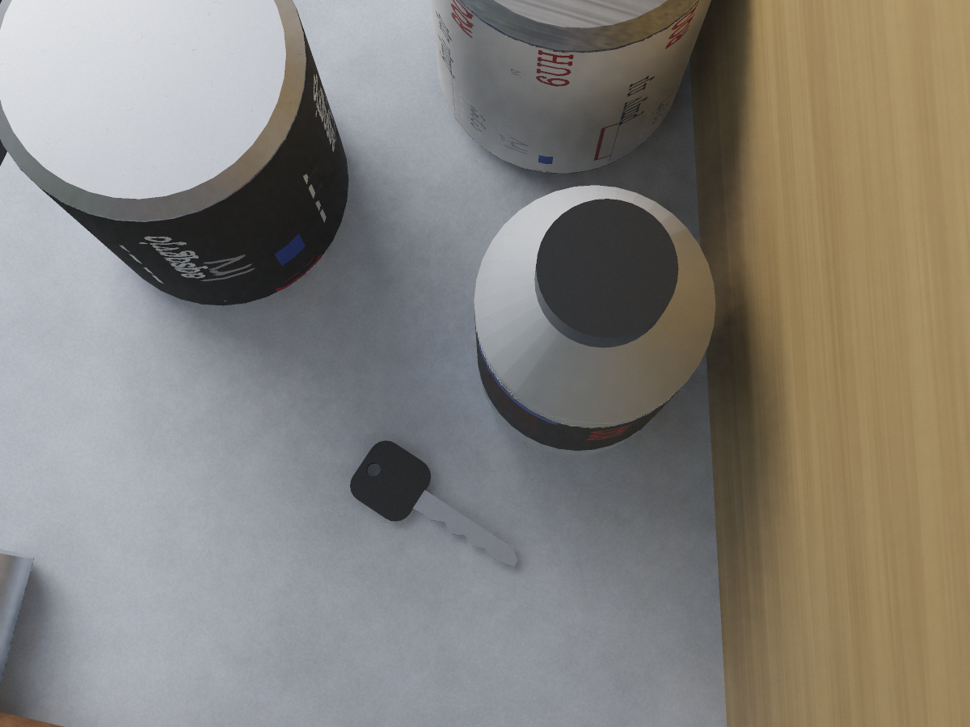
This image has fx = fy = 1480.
The range from the camera to pixel 656,208 is 13.8 inches.
The range from the camera to the can near 178,136 is 13.1 inches.
The range from the camera to the bottle near 589,317 is 12.2 inches.
The range from the camera to pixel 527,137 is 16.1 inches.
The range from the camera to the key near 411,493 is 16.8 inches.
The range from the camera to pixel 40,52 is 13.2 inches.
Measured point to point, the key near 411,493 and the can near 178,136 are 5.4 inches apart.
The camera sees pixel 813,481 at a depth of 11.7 inches.
